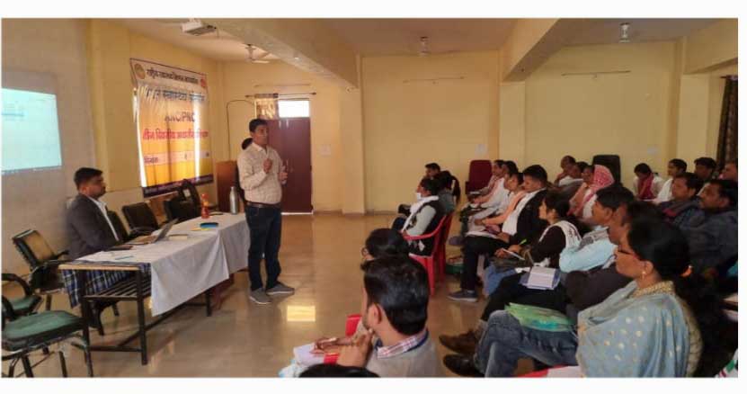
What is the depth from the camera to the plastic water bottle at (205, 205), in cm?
450.4
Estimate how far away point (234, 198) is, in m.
4.76
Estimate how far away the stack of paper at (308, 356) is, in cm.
185.9
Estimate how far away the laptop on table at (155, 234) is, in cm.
359.8
